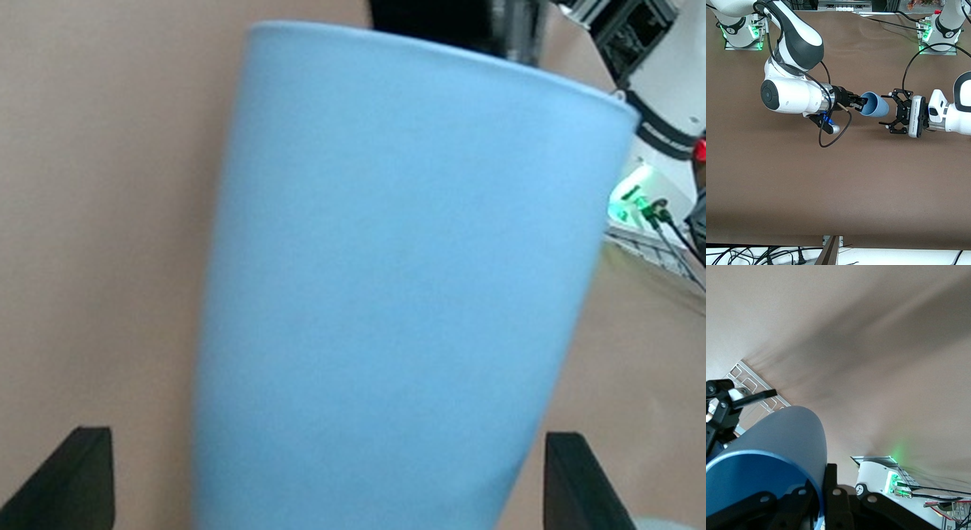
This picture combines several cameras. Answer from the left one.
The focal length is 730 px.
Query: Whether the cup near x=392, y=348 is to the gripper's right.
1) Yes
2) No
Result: 1
